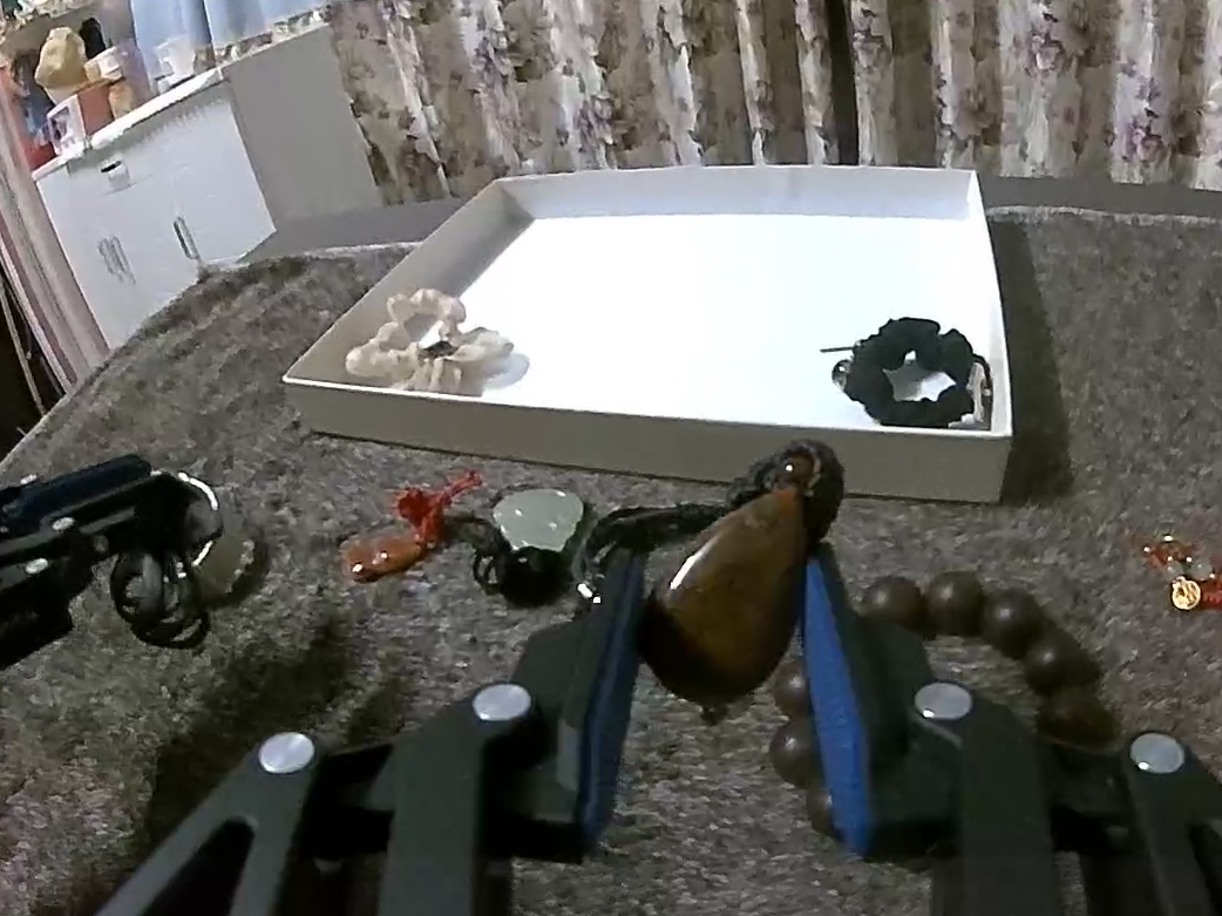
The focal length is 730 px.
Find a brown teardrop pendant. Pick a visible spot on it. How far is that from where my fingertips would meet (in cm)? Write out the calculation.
Where the fingertips would meet: at (725, 580), depth ≈ 12.9 cm
Brown teardrop pendant: at (718, 626), depth ≈ 11.0 cm
Forward = object depth - fingertip depth = 11.0 - 12.9 = -1.9 cm
Right of the fingertips ≈ -0.1 cm
Down from the fingertips ≈ 0.2 cm
Total distance = √(forward² + right² + down²) = √((-1.9)² + (-0.1)² + 0.2²) = 1.9 cm
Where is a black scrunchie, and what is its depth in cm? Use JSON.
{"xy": [862, 378], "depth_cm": 28.9}
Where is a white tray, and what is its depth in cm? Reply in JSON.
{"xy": [679, 314], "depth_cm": 37.7}
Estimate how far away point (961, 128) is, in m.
1.426
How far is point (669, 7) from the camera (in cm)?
137.3
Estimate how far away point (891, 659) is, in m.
0.088
